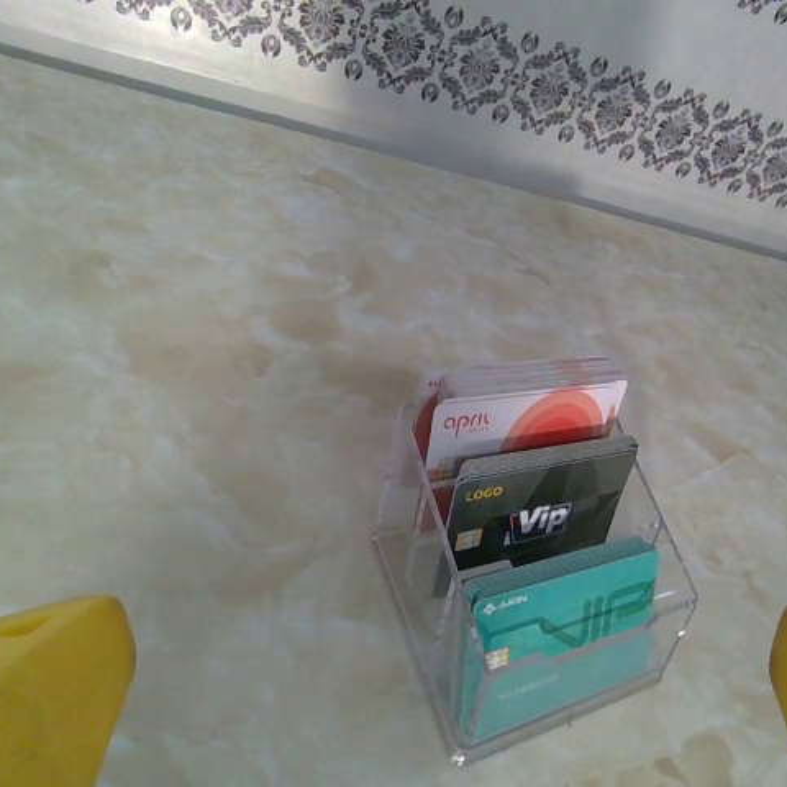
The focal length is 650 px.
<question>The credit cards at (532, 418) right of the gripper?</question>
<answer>Yes</answer>
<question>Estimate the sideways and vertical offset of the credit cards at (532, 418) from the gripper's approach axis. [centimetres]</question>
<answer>right by 3.1 / down by 4.6</answer>
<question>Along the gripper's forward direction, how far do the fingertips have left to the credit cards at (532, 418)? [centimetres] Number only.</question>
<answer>15.5</answer>
